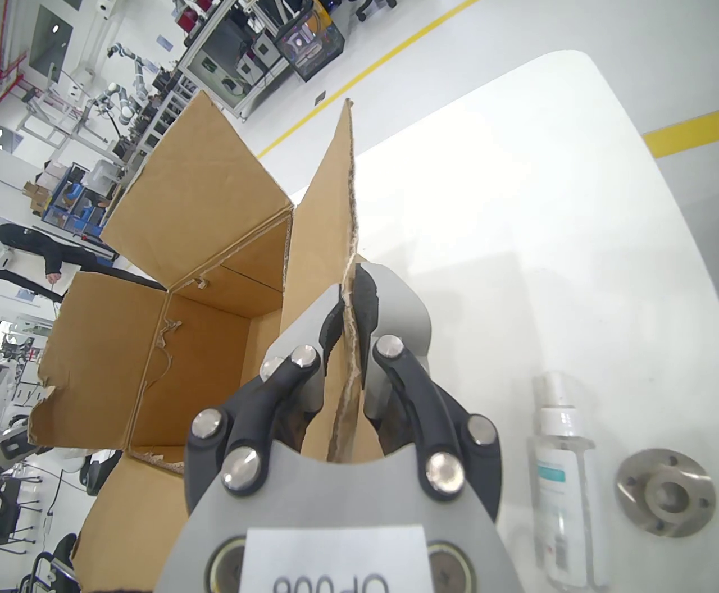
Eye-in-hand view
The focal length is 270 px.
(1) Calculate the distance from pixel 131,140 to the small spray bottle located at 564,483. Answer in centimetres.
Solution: It's about 583.7 centimetres.
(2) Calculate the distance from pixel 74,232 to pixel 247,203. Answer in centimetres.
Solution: It's about 646.2 centimetres.
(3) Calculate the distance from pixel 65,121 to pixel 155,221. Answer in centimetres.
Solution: It's about 654.5 centimetres.
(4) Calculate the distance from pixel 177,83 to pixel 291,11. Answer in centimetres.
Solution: It's about 341.7 centimetres.
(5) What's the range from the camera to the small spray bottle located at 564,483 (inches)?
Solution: Somewhere near 6.4 inches.
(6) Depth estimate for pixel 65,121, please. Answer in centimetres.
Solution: Roughly 415.0 centimetres.
